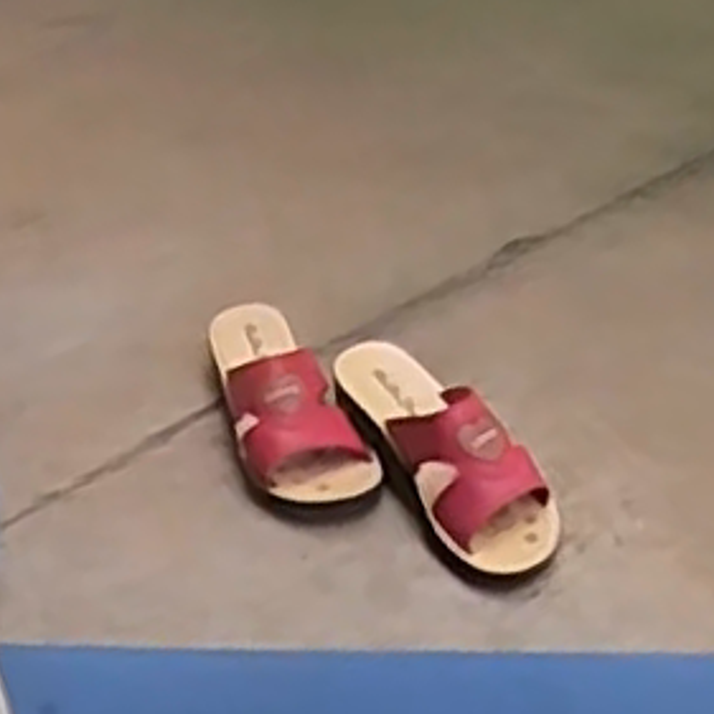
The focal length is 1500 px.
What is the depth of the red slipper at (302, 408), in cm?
112.6
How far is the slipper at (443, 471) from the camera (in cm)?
106.4
